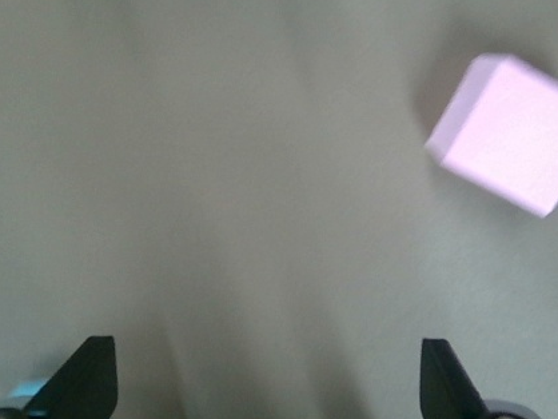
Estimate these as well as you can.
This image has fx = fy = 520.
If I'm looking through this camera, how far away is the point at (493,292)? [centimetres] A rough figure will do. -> 34 cm
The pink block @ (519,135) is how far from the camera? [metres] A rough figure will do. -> 0.25 m
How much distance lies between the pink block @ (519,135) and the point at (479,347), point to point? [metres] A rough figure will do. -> 0.17 m
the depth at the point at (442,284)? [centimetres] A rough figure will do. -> 34 cm
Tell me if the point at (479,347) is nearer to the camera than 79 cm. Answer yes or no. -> Yes
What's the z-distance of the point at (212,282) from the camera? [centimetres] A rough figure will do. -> 37 cm
